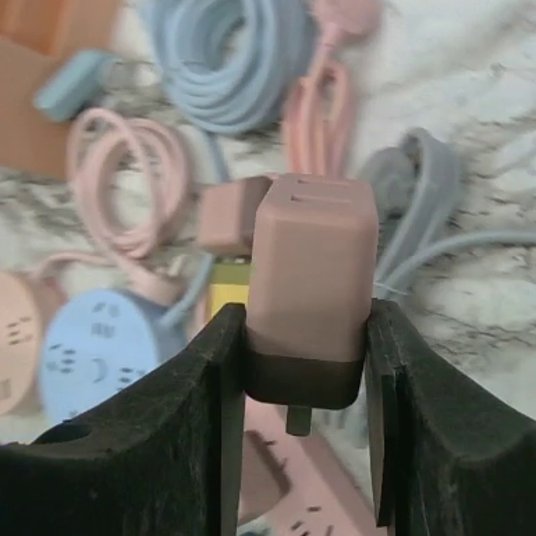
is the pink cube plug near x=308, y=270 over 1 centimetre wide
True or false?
True
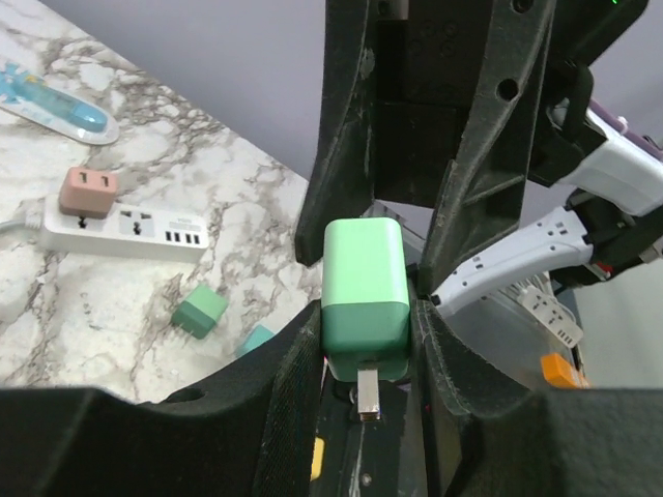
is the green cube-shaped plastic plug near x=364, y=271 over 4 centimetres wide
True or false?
False
